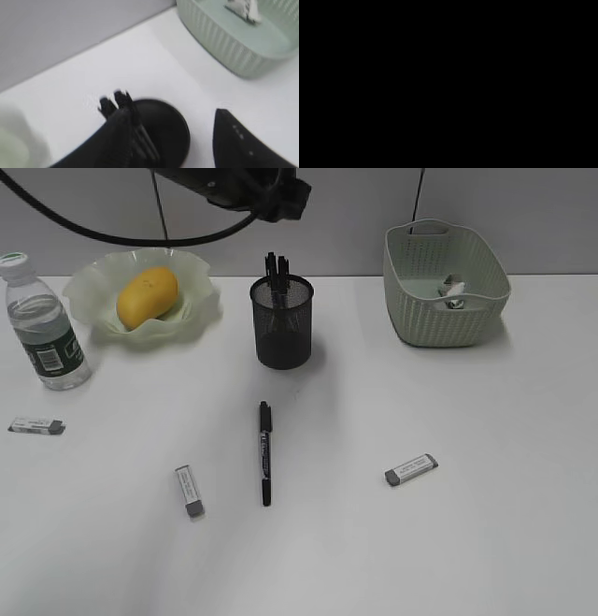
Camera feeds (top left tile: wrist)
- How far is the waste paper at (243, 6) from where the fingertips are (centimetres)?
- 36 centimeters
- Need to align with the pen holder at (156, 141): what's my horizontal and vertical correction (centimetres)?
- 1 centimeter left / 9 centimeters down
- depth from camera for the pen holder at (156, 141)
Answer in centimetres.
- 25 centimeters
